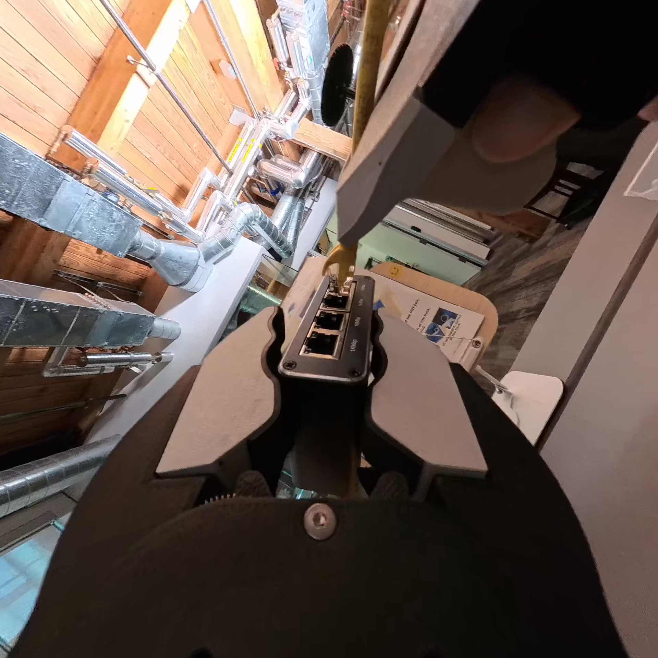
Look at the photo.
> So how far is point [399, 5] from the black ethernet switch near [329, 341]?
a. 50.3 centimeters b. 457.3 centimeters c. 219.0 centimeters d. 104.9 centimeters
b
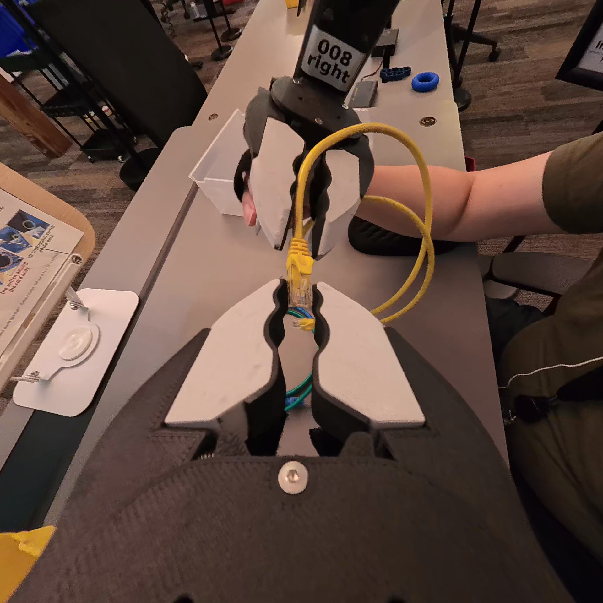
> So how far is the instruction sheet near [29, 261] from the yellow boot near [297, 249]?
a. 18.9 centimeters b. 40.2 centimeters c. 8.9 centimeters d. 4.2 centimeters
b
